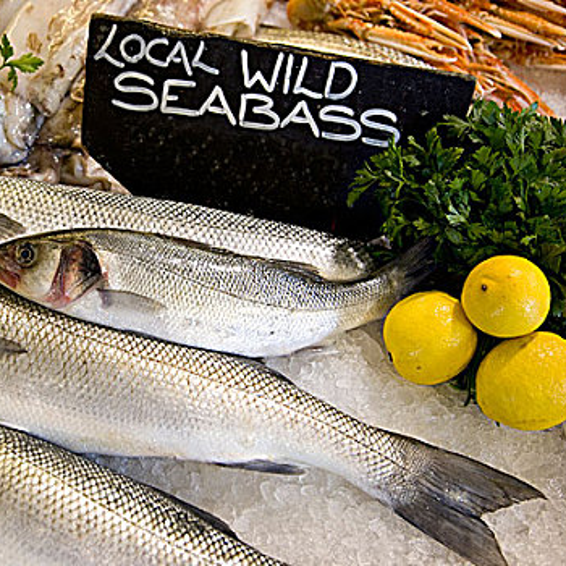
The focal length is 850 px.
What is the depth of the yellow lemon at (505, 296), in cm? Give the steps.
Edges: (460, 296), (551, 296)
Physical span ≈ 6.6 cm
Span in the image = 551 - 460 = 91 px
Distance from the camera = focal length × physical span / span in the image = 850 × 6.6 / 91 = 61.6 cm
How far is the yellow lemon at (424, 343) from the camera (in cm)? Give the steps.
Edges: (381, 337), (478, 337)
Physical span ≈ 7.3 cm
Span in the image = 478 - 381 = 97 px
Distance from the camera = focal length × physical span / span in the image = 850 × 7.3 / 97 = 64.0 cm
